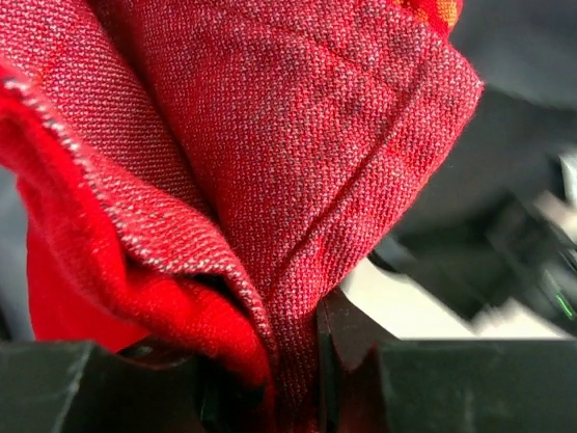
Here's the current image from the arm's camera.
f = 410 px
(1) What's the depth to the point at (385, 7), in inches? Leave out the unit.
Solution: 4.0
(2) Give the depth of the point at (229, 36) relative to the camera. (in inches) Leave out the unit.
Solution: 4.1
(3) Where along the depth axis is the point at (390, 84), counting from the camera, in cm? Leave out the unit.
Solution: 10.1
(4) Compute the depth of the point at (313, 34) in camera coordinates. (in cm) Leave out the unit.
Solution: 10.1
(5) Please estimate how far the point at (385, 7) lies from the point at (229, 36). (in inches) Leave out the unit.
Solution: 1.6
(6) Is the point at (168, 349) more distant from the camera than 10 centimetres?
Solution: No
